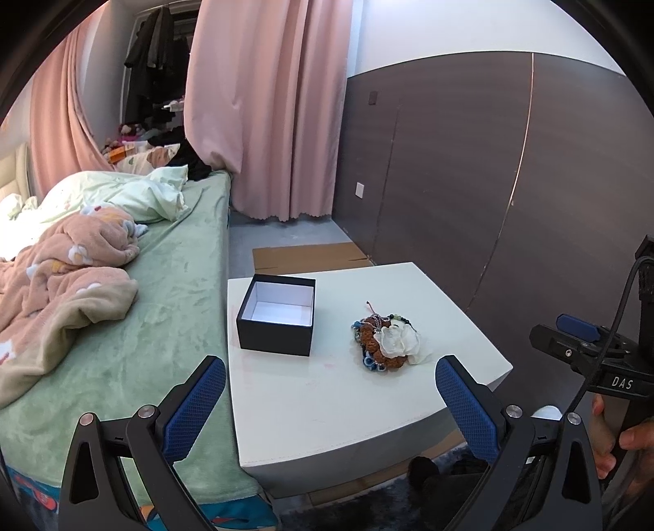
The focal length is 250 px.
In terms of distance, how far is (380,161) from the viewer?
124.7cm

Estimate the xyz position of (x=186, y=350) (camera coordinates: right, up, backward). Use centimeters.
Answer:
(-21.2, -9.9, -32.2)

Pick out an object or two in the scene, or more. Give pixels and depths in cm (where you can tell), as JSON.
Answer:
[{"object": "dark panelled wall", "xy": [511, 184], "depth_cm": 57.7}, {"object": "open black box", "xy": [278, 317]}, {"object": "white table", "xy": [311, 400], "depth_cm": 29.0}, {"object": "bed", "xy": [180, 306], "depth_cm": 39.4}]

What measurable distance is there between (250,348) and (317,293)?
0.18m

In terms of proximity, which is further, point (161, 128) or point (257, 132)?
point (161, 128)

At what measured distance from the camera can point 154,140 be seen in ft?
4.54

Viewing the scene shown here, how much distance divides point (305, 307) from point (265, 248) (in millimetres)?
1164

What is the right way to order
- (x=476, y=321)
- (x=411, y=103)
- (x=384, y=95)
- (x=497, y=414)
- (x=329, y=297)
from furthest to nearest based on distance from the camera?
(x=384, y=95)
(x=411, y=103)
(x=476, y=321)
(x=329, y=297)
(x=497, y=414)

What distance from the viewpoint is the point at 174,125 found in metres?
1.95

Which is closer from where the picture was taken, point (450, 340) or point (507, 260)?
point (450, 340)

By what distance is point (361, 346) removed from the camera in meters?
0.37

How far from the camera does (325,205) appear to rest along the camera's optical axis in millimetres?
1863

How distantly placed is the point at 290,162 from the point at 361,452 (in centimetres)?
167.5

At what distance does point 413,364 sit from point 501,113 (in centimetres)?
81.6

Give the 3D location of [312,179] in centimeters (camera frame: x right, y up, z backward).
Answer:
(-11.8, 74.9, -169.3)

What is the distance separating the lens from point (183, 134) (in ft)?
4.57

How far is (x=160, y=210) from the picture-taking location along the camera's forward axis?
654mm

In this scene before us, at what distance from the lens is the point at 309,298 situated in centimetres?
43.0
